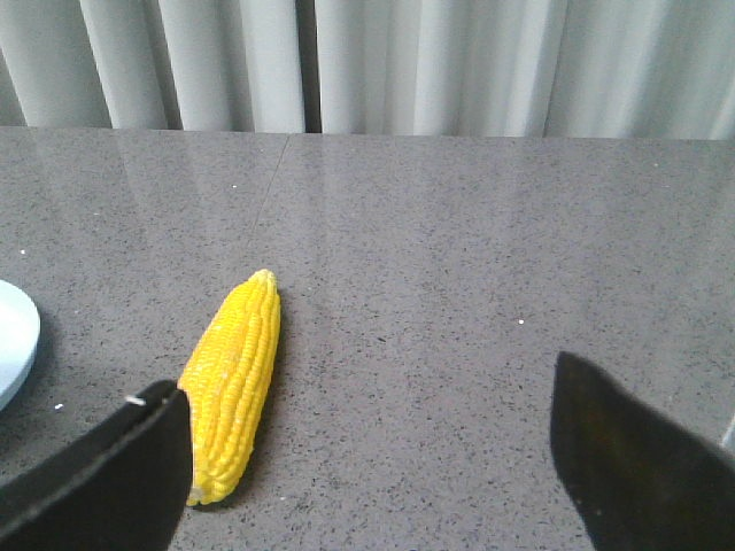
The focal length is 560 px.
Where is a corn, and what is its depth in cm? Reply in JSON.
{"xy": [225, 378], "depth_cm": 31.7}
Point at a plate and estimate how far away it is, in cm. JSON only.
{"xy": [18, 315], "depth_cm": 40.5}
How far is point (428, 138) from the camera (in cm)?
69.0
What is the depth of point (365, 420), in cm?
35.2
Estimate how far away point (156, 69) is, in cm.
69.4
